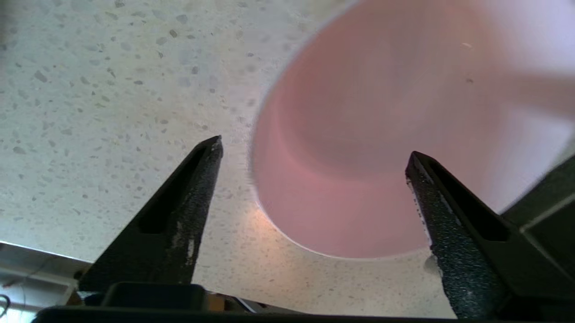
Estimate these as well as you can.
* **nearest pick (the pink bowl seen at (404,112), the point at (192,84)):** point at (192,84)
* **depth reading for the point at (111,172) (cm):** 14.7
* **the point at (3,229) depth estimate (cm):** 15.7
